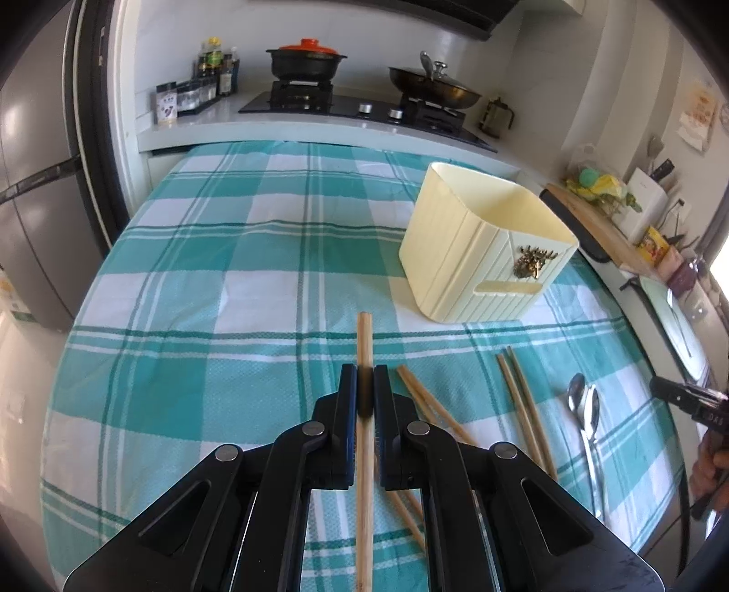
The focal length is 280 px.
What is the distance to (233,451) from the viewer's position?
62 mm

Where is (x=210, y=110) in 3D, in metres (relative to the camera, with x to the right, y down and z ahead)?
(-0.413, -0.519, 0.552)

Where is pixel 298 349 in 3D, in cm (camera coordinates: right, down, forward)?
(-5.4, 4.1, 23.5)

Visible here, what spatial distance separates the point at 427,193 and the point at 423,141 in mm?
436

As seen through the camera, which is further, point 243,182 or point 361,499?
point 243,182

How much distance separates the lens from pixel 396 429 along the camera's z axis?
76 mm

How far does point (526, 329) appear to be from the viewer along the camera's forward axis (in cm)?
30.7

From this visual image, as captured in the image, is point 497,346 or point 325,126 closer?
point 497,346

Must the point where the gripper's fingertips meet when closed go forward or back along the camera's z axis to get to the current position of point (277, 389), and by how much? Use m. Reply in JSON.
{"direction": "forward", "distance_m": 0.077}

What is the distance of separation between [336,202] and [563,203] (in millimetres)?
555

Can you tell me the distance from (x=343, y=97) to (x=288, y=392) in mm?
1049

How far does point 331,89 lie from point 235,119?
36.2cm

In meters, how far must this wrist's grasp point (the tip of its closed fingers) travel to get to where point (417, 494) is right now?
0.122

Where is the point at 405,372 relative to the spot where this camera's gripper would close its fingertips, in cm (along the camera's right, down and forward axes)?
(3.7, 2.6, 10.3)

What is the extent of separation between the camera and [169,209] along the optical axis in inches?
13.00

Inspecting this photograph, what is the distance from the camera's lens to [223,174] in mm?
416

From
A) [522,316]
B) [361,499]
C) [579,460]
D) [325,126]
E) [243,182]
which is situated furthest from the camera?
[325,126]

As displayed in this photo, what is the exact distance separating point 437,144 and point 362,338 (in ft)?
2.110

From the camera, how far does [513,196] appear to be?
308 millimetres

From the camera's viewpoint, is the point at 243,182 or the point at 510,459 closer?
the point at 510,459

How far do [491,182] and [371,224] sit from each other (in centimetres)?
17.2

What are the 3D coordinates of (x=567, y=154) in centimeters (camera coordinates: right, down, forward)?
(72.5, -52.0, 69.5)

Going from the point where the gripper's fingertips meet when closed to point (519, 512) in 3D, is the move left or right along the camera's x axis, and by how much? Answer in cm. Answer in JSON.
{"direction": "right", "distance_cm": 3.4}

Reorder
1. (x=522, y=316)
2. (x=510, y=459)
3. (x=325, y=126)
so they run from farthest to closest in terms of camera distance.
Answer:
1. (x=325, y=126)
2. (x=522, y=316)
3. (x=510, y=459)

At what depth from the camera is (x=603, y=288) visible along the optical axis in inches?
17.00

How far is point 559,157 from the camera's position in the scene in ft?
2.327

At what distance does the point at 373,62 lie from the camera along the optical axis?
2.693 feet
